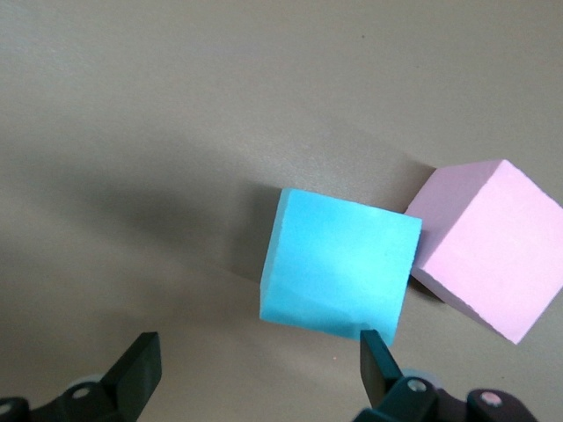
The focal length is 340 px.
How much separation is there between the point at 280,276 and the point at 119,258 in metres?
0.105

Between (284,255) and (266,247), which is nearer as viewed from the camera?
(284,255)

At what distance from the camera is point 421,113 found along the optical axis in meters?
0.205

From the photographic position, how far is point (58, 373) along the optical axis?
0.195 m

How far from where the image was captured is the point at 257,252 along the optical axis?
20.1 cm

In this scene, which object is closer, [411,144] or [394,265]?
[394,265]

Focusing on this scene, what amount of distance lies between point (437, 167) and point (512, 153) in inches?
1.95

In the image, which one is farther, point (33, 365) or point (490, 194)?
point (33, 365)

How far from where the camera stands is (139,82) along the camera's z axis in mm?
192

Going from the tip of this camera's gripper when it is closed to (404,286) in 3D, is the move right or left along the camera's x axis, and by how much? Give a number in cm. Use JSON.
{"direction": "right", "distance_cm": 6.4}

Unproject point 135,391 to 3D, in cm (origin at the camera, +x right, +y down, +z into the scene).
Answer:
(-5.4, 6.6, 12.3)

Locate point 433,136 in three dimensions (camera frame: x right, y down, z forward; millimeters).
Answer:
(91, -46, 206)

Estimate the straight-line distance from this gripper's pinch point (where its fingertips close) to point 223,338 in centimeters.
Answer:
4.8

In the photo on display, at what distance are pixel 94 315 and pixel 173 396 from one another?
0.067m

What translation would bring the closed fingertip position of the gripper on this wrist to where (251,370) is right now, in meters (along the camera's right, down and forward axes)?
(-0.009, 0.035, 0.040)

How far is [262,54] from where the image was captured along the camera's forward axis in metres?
0.197

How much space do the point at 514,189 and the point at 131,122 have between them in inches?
7.87

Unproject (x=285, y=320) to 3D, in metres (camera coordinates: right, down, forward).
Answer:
(0.001, 0.047, 0.147)

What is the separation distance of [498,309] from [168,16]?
22.9 cm

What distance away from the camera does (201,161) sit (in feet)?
0.645

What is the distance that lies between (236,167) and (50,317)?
13.7 cm

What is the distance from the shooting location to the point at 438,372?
21.3 centimetres

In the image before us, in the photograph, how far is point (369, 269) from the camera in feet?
0.487

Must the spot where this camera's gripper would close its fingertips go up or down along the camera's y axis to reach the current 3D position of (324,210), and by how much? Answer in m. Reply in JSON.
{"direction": "up", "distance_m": 0.061}

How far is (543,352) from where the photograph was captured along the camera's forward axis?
0.217m
